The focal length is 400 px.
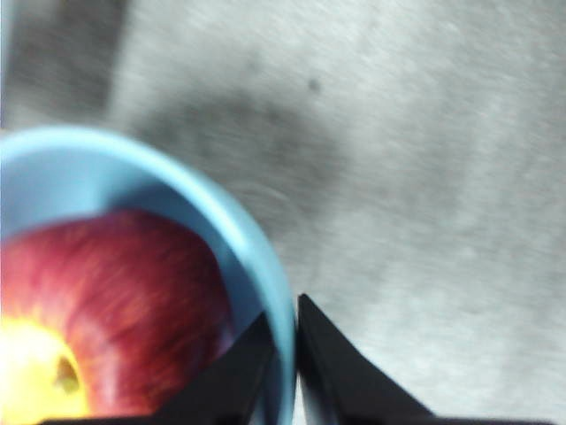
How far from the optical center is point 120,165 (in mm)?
119

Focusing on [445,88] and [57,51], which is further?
[57,51]

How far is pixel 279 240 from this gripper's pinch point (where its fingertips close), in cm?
3.5

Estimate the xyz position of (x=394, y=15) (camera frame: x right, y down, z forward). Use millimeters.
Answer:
(35, -66, 134)

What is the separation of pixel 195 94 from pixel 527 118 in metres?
0.116

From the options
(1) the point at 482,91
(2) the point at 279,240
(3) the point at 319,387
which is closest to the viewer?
(3) the point at 319,387

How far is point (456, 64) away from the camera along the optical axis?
0.133 meters

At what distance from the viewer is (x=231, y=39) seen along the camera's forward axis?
0.146m

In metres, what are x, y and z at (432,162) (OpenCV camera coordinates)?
(0.049, -0.017, 0.138)

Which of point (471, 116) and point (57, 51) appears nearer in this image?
point (471, 116)

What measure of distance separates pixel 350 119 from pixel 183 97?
6.4 cm

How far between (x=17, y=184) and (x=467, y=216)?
0.471 feet

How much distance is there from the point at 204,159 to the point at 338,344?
0.093 metres

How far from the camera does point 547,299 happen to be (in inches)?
5.33

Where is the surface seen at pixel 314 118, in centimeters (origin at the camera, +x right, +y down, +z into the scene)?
(0.9, -3.4, 14.4)

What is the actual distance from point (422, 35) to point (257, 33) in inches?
2.24

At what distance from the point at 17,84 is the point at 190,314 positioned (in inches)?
5.32

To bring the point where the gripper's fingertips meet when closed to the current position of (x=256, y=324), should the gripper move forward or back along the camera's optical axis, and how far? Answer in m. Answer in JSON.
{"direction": "back", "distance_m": 0.021}

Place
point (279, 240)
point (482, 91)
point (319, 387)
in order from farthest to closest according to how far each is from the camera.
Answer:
point (279, 240)
point (482, 91)
point (319, 387)

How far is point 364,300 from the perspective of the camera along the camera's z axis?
148 mm

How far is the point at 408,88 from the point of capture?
13.6 cm

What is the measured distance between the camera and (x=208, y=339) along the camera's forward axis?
0.105 meters

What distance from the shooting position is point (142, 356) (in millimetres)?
92

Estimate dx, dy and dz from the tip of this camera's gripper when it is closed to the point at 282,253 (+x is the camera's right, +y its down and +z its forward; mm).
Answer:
(-4, -13, 30)

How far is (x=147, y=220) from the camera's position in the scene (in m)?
0.117

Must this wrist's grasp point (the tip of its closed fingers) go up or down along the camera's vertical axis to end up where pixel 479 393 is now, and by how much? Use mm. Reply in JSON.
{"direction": "down", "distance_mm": 36}

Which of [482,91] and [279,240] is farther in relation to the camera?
[279,240]
